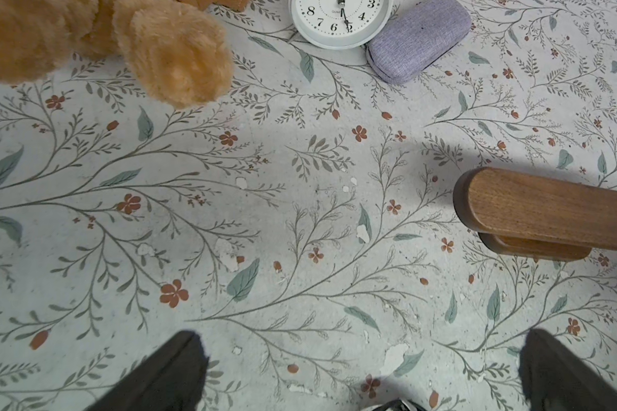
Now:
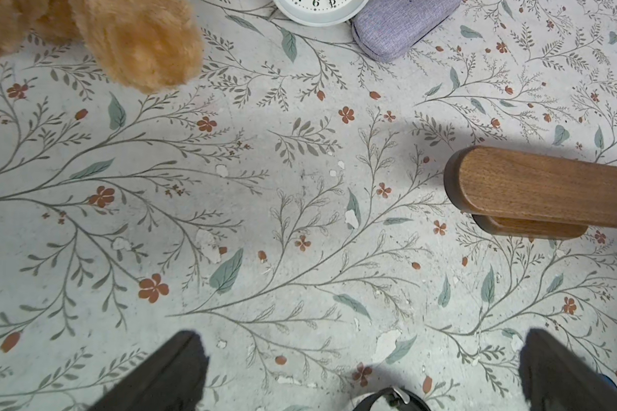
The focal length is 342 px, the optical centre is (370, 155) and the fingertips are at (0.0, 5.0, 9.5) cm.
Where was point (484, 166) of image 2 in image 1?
[492, 186]
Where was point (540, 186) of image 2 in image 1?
[545, 208]
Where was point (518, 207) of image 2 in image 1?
[524, 227]
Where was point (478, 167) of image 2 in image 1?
[486, 187]
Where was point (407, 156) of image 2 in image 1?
[417, 174]
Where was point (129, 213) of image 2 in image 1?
[153, 220]
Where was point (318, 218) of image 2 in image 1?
[330, 232]
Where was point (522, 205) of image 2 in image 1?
[528, 225]
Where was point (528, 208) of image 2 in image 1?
[534, 228]
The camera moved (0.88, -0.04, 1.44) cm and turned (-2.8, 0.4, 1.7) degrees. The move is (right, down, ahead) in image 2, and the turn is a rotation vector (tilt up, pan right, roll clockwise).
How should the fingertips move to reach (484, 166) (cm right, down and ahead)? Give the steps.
Match in image 1: (492, 186)
Lens distortion: small
With the camera's turn undone = (492, 186) rotated by (2.8, -0.4, -1.7) degrees = (490, 166)
Shift in x = 490 - 484 = 6 px, too small to triangulate
Depth by eye ≈ 24.8 cm
Right of the camera = (x - centre x) * depth / focal length = (484 - 370) * 24.8 / 342 = 8.3 cm
Down from the camera = (y - centre y) * depth / focal length = (166 - 155) * 24.8 / 342 = 0.8 cm
From the fingertips = (right, down, depth) - fingertips = (8.3, 0.8, 24.8) - (0.0, 5.0, 9.5) = (8.3, -4.2, 15.3) cm
Between the fingers? no
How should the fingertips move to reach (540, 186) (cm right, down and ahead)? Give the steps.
Match in image 1: (545, 208)
Lens distortion: small
With the camera's turn undone = (545, 208) rotated by (2.8, -0.4, -1.7) degrees = (542, 186)
Shift in x = 542 - 540 = 2 px, too small to triangulate
Depth by eye ≈ 25.8 cm
Right of the camera = (x - centre x) * depth / focal length = (540 - 370) * 25.8 / 342 = 12.8 cm
Down from the camera = (y - centre y) * depth / focal length = (186 - 155) * 25.8 / 342 = 2.3 cm
From the fingertips = (right, down, depth) - fingertips = (12.8, 2.3, 25.8) - (0.0, 5.0, 9.5) = (12.8, -2.7, 16.3) cm
Between the fingers? no
